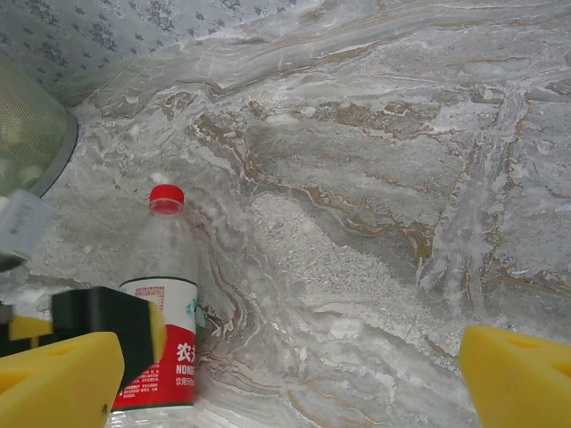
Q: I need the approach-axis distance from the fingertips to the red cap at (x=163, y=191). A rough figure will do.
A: approximately 0.24m
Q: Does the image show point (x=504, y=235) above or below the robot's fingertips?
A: above
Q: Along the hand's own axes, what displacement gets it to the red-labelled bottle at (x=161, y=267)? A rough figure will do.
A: left: 0.10m; down: 0.09m; forward: 0.17m
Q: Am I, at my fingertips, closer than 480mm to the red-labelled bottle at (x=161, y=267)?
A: yes
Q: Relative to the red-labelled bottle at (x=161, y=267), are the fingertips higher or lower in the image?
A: lower
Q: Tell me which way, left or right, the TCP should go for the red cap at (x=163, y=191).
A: left
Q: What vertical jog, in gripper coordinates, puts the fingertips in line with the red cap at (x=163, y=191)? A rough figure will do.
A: down: 0.05m
